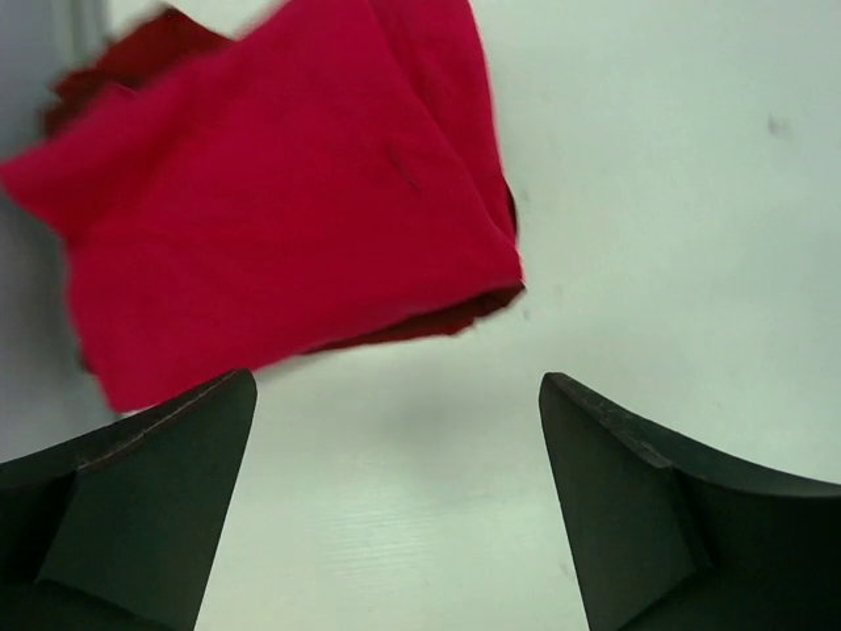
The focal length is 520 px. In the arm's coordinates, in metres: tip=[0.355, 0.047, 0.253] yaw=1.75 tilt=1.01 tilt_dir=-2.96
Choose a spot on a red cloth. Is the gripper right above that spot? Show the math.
Red cloth: pixel (296, 196)
Spot straight below the gripper: (411, 386)
Error right in the picture ≈ -0.067 m
Error up in the picture ≈ 0.112 m
Picture right, in the arm's axes = (cos(yaw), sin(yaw)) = (cos(1.75), sin(1.75)) = (-0.178, 0.984)
Picture up, in the arm's axes = (-sin(yaw), cos(yaw)) = (-0.984, -0.178)
Move = error right × picture right + error up × picture up = -0.067 × (-0.178, 0.984) + 0.112 × (-0.984, -0.178) = (-0.098, -0.086) m
Target = tip + move = (0.355, 0.047) + (-0.098, -0.086) = (0.257, -0.039) m
Length of the move = √((-0.098)² + (-0.086)²) = 0.130 m
Lined up (within 0.02 m)? 0.130 ≥ 0.02, so no
